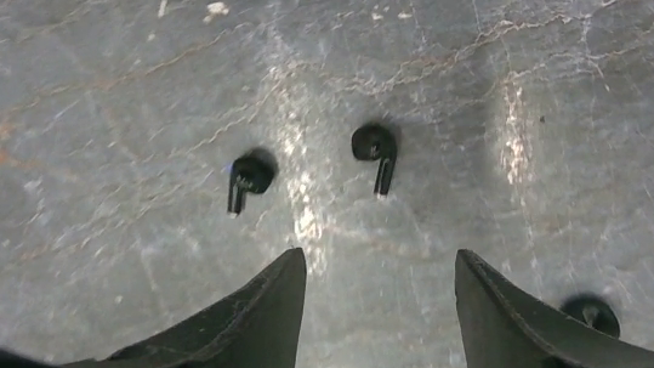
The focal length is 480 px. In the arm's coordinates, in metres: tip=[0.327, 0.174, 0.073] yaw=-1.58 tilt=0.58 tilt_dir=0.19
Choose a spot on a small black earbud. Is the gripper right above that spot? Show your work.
Small black earbud: pixel (373, 142)
Going straight down, the gripper lands at: (399, 201)
Gap right in the image: about -0.010 m
Gap up in the image: about 0.027 m
Image right, in the arm's axes = (cos(yaw), sin(yaw)) = (cos(-1.58), sin(-1.58)) = (-0.009, -1.000)
Image up, in the arm's axes = (-sin(yaw), cos(yaw)) = (1.000, -0.009)
Move = gap right * image right + gap up * image up = -0.010 * (-0.009, -1.000) + 0.027 * (1.000, -0.009) = (0.027, 0.010) m
Target = tip + move = (0.327, 0.174) + (0.027, 0.010) = (0.354, 0.184) m
Distance to move = sqrt(0.027^2 + 0.010^2) = 0.029 m
Lined up (within 0.02 m)? 0.029 >= 0.02, so no
